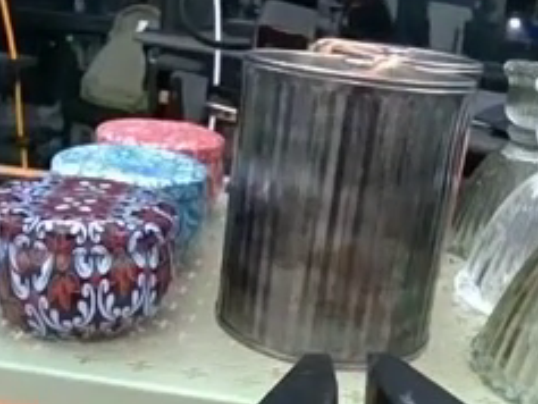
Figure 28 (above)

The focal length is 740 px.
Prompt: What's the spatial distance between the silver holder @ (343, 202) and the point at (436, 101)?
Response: 39 millimeters.

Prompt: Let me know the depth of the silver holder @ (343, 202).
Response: 209 millimeters.

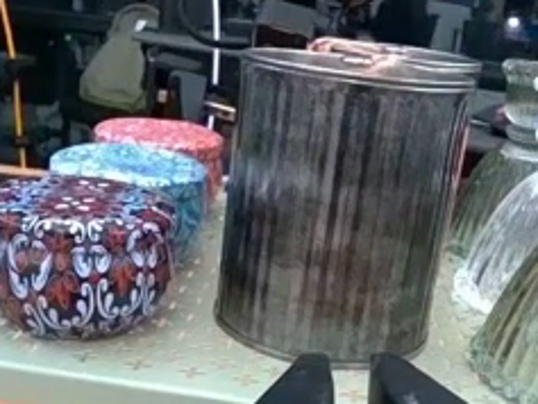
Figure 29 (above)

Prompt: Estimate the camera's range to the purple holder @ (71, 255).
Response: 207 millimeters.

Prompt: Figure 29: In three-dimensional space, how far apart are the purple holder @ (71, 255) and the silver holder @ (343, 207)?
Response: 78 millimeters.

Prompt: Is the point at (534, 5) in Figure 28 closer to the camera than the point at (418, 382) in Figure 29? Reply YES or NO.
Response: NO.

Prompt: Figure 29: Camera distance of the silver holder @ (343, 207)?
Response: 209 millimeters.

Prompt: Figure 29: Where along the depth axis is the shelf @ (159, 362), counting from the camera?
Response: 213 millimeters.

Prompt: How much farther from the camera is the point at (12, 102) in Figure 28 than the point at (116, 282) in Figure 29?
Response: 2401 millimeters.

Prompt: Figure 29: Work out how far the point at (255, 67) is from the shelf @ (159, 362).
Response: 89 millimeters.

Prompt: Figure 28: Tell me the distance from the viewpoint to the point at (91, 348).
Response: 217 millimeters.

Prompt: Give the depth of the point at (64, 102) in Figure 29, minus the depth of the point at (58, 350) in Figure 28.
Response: 3083 millimeters.

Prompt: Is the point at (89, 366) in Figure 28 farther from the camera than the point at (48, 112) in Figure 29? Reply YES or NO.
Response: NO.

